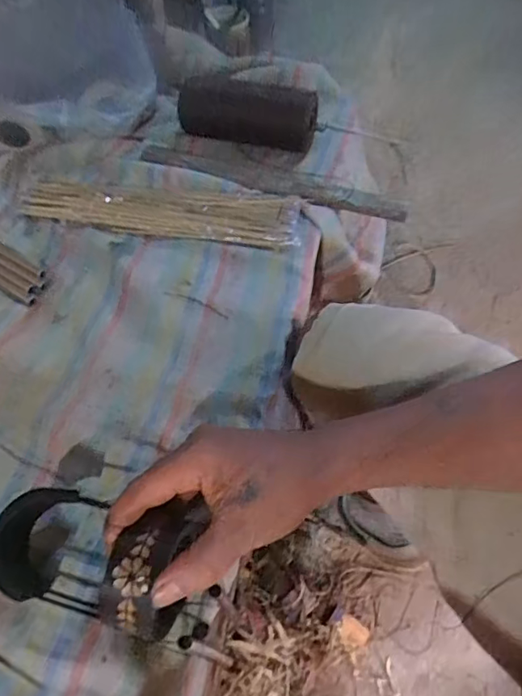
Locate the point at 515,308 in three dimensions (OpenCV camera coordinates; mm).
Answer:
(506, -79, 992)

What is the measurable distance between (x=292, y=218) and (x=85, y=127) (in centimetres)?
25.5

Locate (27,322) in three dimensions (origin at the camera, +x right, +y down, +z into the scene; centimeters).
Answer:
(-21.5, -2.3, 45.9)

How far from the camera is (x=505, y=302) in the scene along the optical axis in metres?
0.994

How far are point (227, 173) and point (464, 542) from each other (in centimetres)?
41.8

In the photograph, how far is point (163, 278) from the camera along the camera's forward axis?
47.4 centimetres

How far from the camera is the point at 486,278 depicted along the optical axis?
100.5 centimetres

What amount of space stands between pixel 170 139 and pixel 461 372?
1.347 ft

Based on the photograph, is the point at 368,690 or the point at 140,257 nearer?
the point at 140,257

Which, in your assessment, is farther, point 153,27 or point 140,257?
point 153,27

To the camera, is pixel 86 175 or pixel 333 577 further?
pixel 333 577

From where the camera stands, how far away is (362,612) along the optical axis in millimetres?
793

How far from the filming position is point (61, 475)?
0.377 meters

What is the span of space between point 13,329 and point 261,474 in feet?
0.960

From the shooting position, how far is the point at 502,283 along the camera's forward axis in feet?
3.289

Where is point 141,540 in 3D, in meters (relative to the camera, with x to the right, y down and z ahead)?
(-0.068, 0.110, 0.287)

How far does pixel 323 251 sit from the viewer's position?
529mm

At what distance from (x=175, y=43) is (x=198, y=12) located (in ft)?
0.509

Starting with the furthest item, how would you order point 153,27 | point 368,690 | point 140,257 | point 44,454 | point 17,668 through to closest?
point 368,690
point 153,27
point 140,257
point 44,454
point 17,668

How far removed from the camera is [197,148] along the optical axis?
22.01 inches

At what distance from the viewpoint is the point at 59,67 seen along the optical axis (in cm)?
54.9

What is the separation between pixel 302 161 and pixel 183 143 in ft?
0.452

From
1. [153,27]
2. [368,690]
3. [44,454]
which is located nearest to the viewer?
[44,454]
